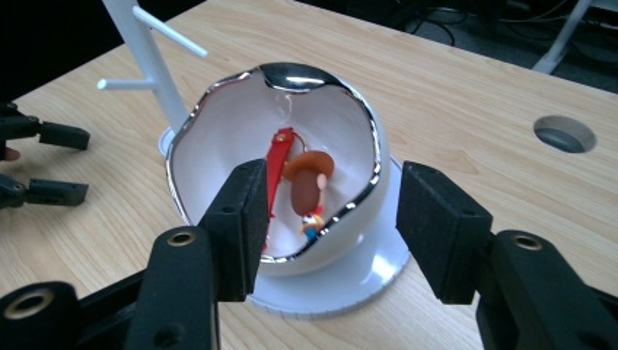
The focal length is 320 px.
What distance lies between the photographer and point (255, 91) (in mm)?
223

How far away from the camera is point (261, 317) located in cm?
21.5

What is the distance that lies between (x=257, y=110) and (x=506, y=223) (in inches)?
8.22

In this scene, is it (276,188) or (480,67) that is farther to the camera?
(480,67)

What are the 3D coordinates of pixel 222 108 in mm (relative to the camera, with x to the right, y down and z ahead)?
(-60, -46, 221)

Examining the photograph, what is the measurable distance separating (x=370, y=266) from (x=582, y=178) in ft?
0.650

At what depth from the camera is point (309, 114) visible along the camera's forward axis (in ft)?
0.788

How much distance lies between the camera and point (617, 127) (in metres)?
0.290

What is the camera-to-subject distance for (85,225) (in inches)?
10.84

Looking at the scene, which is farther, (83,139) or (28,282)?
(83,139)

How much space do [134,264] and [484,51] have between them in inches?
65.16

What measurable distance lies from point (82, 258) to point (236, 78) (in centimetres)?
19.5

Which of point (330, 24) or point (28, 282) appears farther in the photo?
point (330, 24)

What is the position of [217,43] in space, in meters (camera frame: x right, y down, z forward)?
(-0.128, -0.187, 0.448)

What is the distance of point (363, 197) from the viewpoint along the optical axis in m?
0.159

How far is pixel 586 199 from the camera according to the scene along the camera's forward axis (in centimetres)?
24.8

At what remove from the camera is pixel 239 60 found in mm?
415

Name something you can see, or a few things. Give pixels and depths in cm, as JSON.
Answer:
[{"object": "red strap", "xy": [274, 166], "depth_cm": 23.0}, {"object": "brown hat", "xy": [311, 161], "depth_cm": 22.4}]
